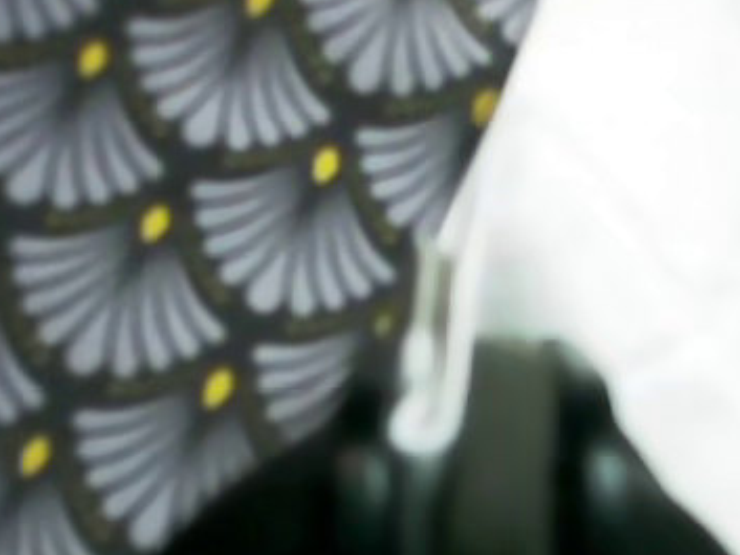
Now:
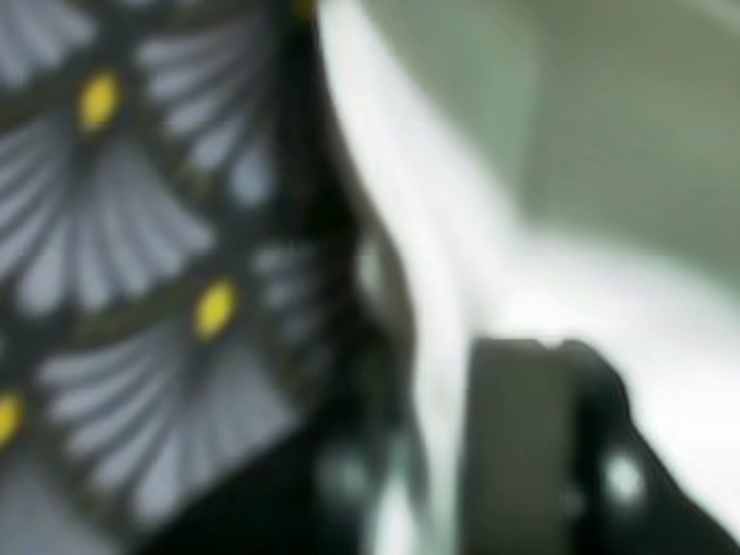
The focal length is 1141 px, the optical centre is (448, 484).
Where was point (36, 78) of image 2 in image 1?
[113, 201]
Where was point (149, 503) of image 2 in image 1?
[142, 533]
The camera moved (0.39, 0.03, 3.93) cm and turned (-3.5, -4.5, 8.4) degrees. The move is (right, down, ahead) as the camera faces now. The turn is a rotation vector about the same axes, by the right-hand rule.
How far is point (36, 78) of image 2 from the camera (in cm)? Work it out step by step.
Same point in image 1: (113, 201)
Lens distortion: small
With the camera's turn undone = (113, 201) rotated by (3.5, 4.5, -8.4) degrees = (161, 178)
Disparity in x = 161 - 36 = 125 px
Pixels from centre = 161 - 448 = -287 px
Depth = (focal length * move right - pixels from centre * move ahead) / disparity = (1141 * 0.39 - (-287) * 3.93) / 125 = (444.99 - (-1127.91)) / 125 = 1572.9 / 125 = 12.6 cm
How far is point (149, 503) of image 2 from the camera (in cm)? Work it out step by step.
Same point in image 1: (142, 533)
Lens distortion: small
With the camera's turn undone = (142, 533) rotated by (3.5, 4.5, -8.4) degrees = (242, 500)
Disparity in x = 242 - 149 = 93 px
Pixels from centre = 242 - 448 = -206 px
Depth = (focal length * move right - pixels from centre * move ahead) / disparity = (1141 * 0.39 - (-206) * 3.93) / 93 = (444.99 - (-809.58)) / 93 = 1254.57 / 93 = 13.5 cm
